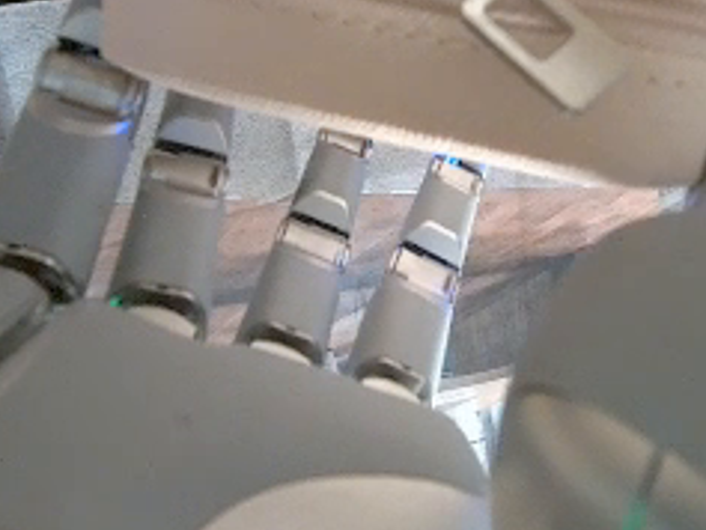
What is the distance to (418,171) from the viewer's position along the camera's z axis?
645mm

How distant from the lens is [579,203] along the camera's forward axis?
0.689 m

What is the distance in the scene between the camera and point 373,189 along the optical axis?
2.109 feet

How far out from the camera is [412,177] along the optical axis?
64.5 cm

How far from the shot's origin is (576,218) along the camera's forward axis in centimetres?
69.2

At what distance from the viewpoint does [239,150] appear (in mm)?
606

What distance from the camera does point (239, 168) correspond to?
2.003ft
